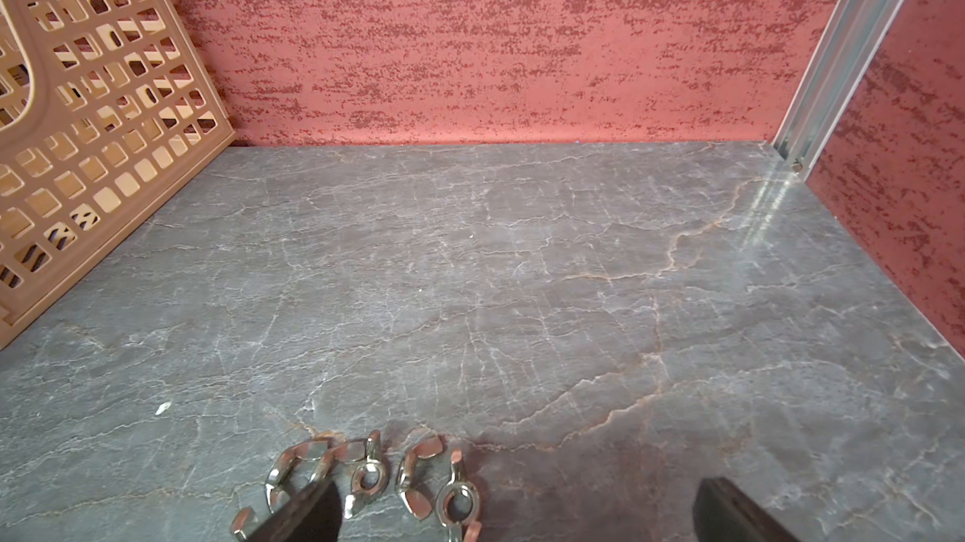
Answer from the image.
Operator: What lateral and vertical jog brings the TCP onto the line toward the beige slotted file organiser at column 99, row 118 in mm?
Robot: left: 315; up: 65
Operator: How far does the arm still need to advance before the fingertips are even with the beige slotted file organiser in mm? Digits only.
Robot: 247
